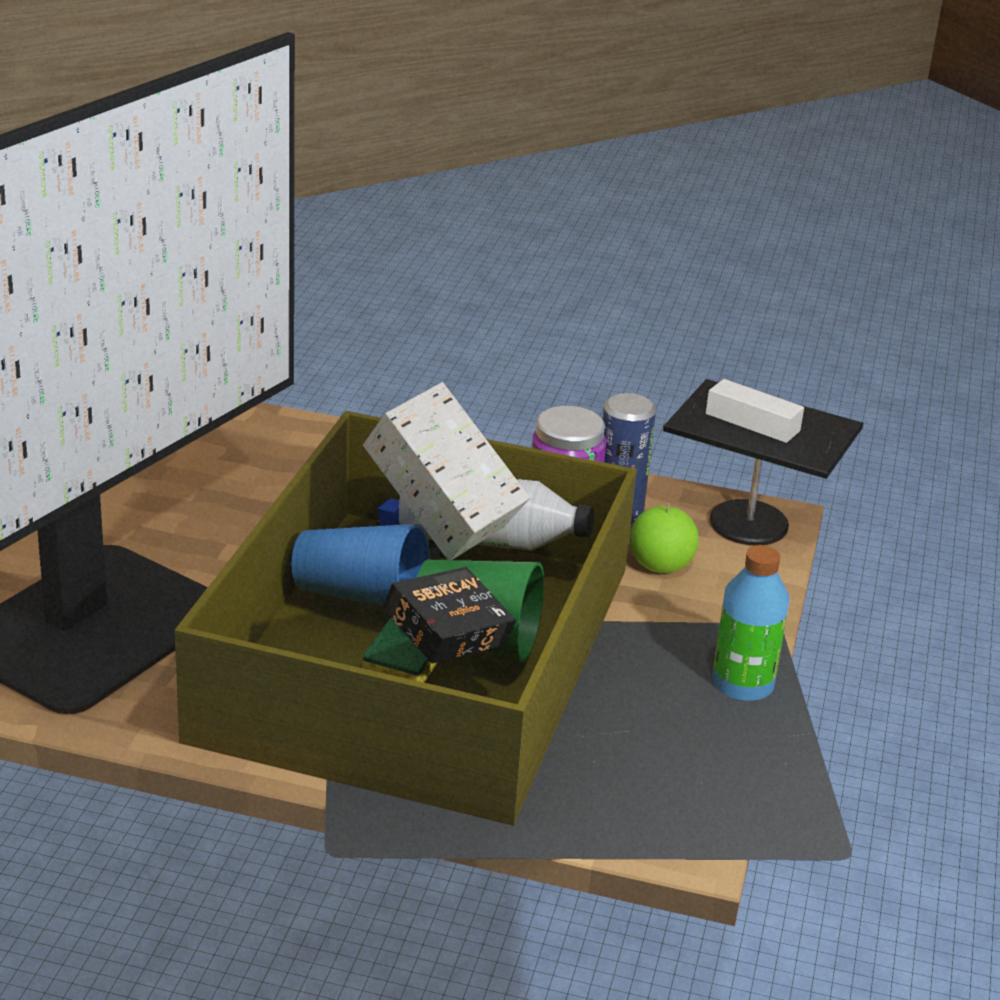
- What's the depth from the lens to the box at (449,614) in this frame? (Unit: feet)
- 5.2 feet
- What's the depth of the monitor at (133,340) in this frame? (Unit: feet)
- 5.4 feet
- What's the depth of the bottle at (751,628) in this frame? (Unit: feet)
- 5.5 feet
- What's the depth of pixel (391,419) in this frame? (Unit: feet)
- 5.5 feet
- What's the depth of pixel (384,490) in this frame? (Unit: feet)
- 6.2 feet
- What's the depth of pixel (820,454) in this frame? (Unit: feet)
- 6.1 feet
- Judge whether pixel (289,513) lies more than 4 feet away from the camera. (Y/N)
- Y
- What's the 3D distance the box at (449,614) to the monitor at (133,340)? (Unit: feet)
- 1.2 feet
